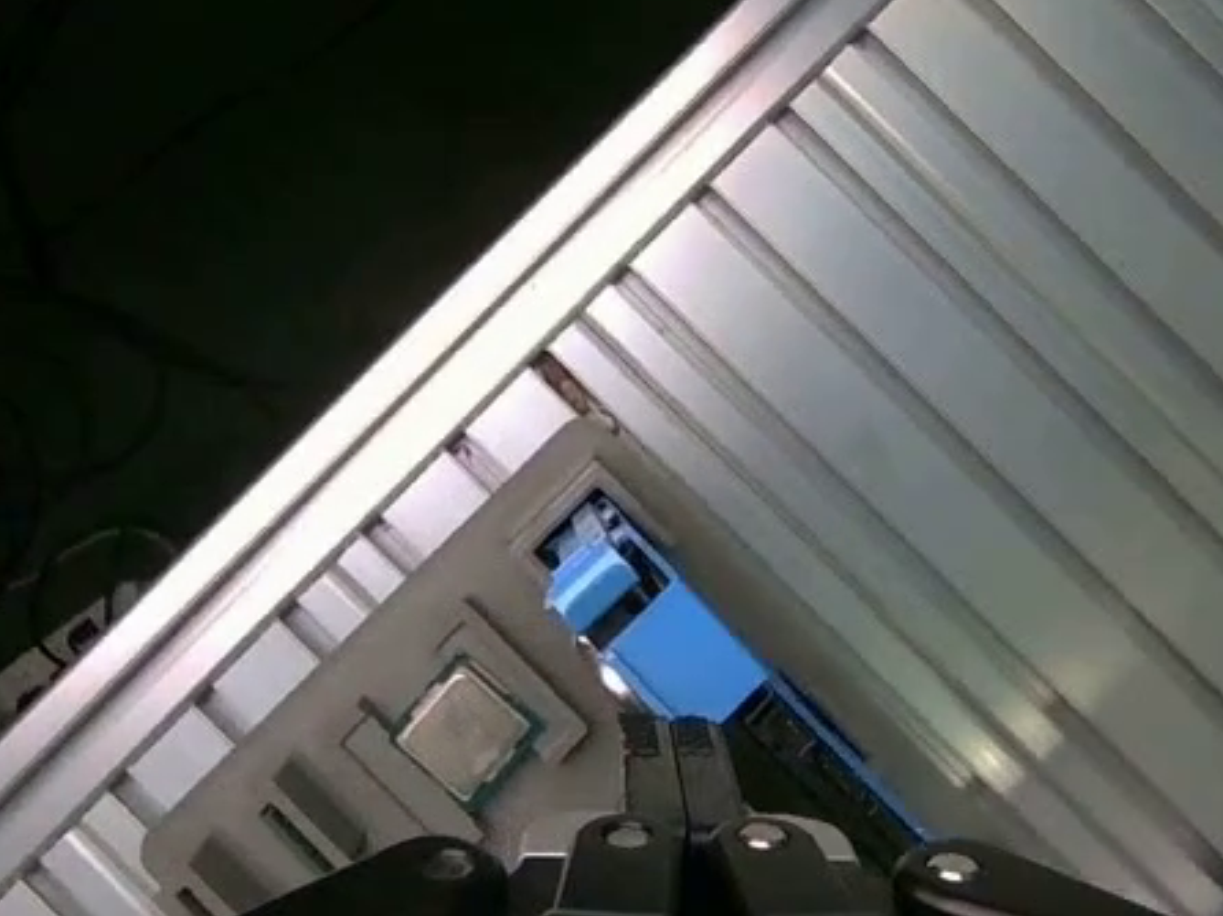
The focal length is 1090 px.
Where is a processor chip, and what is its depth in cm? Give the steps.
Position in the image: (467, 733)
Edge pixels: (422, 695), (504, 769)
Apparent size = sqrt((504 - 422)^2 + (769 - 695)^2) = 110 px
True size: about 3.5 cm
Distance from the camera = focal length * true size / apparent size = 1090 * 3.5 / 110 = 34.7 cm
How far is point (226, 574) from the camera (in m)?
0.362
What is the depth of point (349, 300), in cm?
118.1
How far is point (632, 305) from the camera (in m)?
0.372
